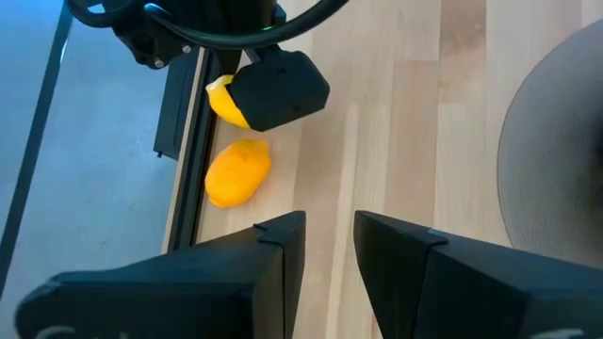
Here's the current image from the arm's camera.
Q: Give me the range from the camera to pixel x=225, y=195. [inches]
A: ~11.6 in
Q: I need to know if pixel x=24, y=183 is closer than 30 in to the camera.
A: Nope
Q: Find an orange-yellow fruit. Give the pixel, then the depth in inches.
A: x=238, y=173, 11.6 in
